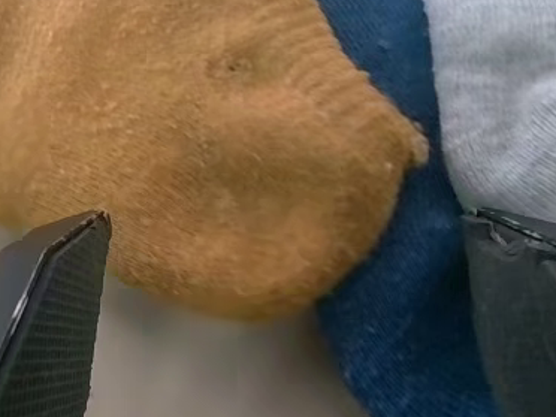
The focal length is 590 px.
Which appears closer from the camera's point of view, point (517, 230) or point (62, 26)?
point (517, 230)

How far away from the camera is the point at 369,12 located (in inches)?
4.93

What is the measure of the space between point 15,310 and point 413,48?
8.9 centimetres

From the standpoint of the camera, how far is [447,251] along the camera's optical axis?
0.331 ft

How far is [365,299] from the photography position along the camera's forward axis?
10.1cm

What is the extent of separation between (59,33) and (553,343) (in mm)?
114

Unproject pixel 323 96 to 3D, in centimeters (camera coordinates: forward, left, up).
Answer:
(10.5, -0.8, 2.0)

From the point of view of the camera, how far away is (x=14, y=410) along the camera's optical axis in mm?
60

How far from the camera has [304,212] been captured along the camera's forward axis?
10.2 centimetres

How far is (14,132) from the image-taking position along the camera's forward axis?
0.395 ft

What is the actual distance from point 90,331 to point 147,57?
6.1cm

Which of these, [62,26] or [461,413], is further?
[62,26]

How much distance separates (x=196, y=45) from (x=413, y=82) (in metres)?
0.044

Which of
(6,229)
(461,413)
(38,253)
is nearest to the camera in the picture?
(38,253)

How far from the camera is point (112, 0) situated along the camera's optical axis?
130mm

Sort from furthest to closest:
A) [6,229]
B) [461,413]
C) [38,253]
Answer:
[6,229]
[461,413]
[38,253]

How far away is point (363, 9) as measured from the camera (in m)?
0.126

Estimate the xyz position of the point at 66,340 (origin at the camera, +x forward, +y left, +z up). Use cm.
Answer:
(7.7, 2.8, -1.7)

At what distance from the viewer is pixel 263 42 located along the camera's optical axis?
11.5cm

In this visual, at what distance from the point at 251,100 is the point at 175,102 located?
16mm

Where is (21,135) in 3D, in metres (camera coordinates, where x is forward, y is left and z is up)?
(0.120, 0.054, 0.015)

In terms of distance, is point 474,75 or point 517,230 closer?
point 517,230
